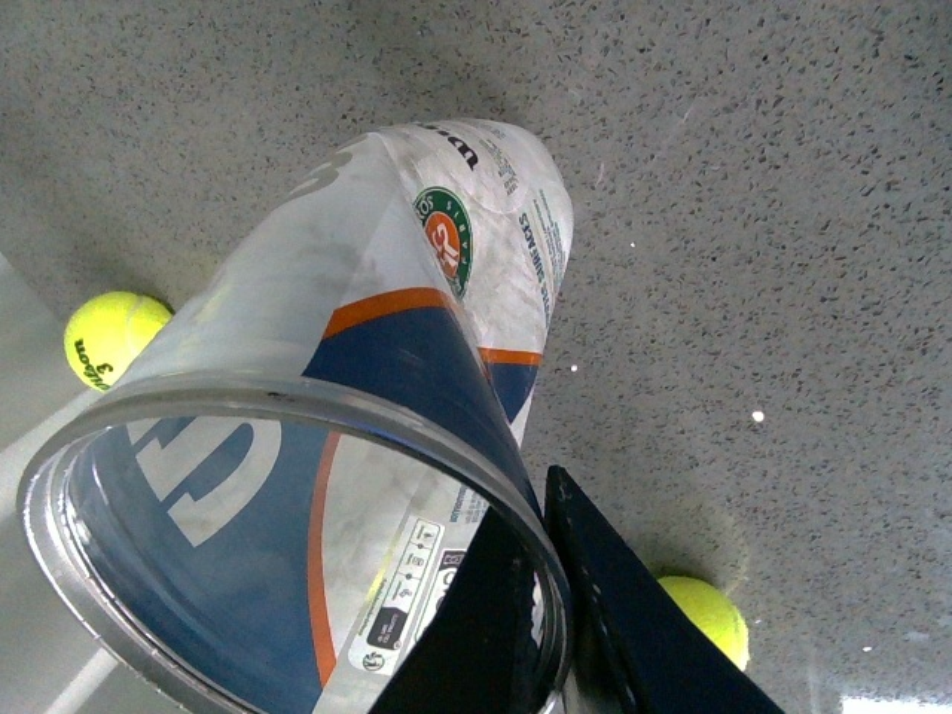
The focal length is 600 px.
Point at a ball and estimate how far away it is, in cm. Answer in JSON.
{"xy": [107, 333], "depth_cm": 36.5}
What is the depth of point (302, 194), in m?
0.11
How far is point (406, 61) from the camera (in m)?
0.25
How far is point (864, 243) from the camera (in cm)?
22.8
